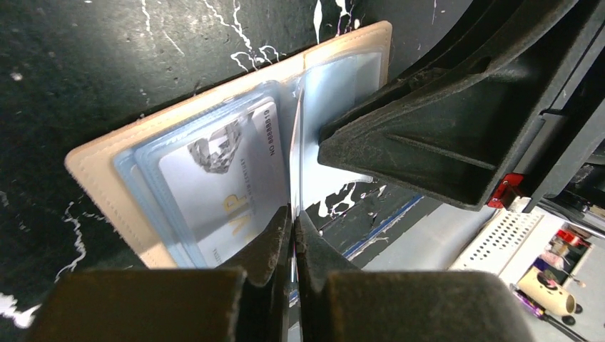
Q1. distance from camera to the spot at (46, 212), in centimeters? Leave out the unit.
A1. 10.7

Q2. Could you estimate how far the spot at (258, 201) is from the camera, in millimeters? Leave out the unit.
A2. 168

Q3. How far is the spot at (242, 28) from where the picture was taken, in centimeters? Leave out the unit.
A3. 11.7

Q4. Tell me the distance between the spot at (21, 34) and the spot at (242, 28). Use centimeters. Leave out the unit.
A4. 6.6

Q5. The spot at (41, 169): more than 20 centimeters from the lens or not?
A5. nope

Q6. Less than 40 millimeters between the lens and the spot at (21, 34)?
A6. nope

